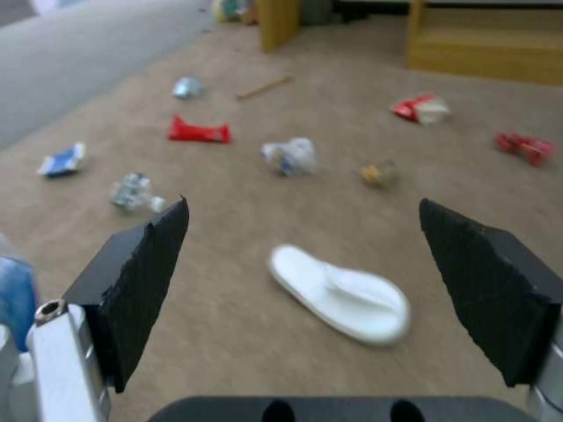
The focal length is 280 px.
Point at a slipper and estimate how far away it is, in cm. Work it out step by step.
Position in the image: (360, 303)
Opposite edges: (272, 274), (409, 322)
Span in the image = sqrt((409 - 272)^2 + (322 - 274)^2) = 145 px
Actual span: about 25.6 cm
Depth = focal length * actual span / span in the image = 280 * 25.6 / 145 = 49.4 cm
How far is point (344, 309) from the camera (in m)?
0.499
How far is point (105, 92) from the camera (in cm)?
132.7
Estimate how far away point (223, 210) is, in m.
0.724
